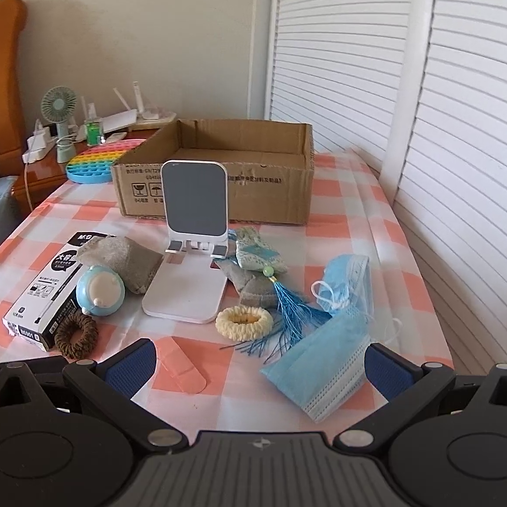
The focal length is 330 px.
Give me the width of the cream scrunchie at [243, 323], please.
0.049m
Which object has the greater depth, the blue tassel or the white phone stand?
the white phone stand
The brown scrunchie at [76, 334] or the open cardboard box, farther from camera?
the open cardboard box
